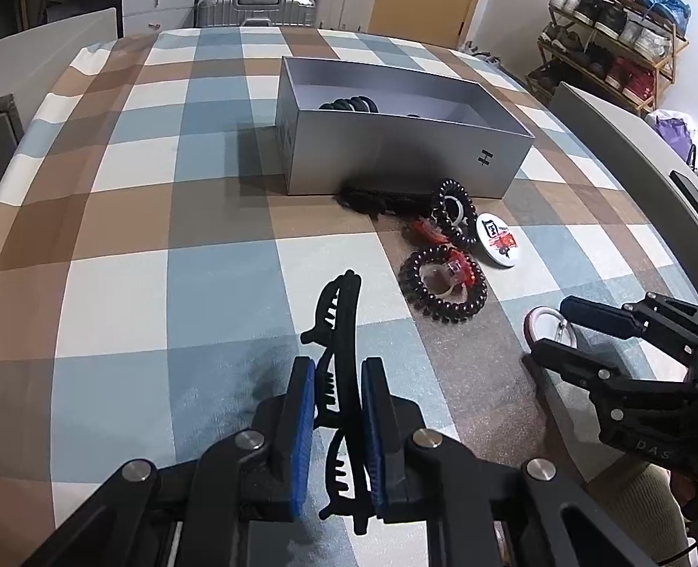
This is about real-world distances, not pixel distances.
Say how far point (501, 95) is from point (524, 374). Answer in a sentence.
The distance from point (501, 95) to point (524, 374) is 18.2 in.
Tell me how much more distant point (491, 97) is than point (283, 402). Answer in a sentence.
The depth of point (491, 97) exceeds that of point (283, 402) by 7.2 in.
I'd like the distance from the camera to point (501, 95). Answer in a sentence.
The scene depth at point (501, 95) is 18.8 in.
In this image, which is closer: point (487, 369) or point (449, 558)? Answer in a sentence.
Comparing point (487, 369) with point (449, 558), the nearer to the camera is point (449, 558).
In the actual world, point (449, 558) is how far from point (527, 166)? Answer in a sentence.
The 3D distance between point (449, 558) and point (527, 166) comes to 15.0 in.
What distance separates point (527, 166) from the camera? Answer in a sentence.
Point (527, 166) is at a depth of 13.5 in.
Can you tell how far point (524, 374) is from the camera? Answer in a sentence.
From the lens, point (524, 374) is about 7.5 in away.
